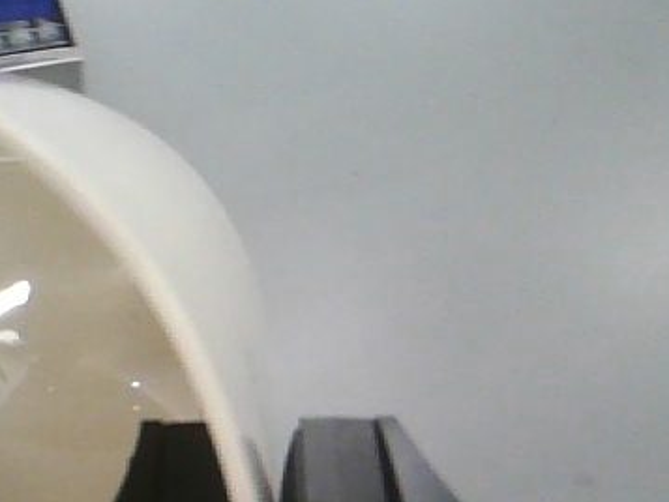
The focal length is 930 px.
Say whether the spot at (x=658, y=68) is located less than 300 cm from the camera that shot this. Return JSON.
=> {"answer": true}
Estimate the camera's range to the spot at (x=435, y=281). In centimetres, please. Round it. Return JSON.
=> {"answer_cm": 139}
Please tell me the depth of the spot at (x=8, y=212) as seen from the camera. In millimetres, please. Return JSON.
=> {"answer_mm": 164}
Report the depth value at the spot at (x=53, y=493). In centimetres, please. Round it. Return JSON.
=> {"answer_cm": 17}
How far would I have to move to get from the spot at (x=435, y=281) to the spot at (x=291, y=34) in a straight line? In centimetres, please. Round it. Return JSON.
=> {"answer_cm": 47}
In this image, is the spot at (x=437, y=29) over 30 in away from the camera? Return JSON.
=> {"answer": true}
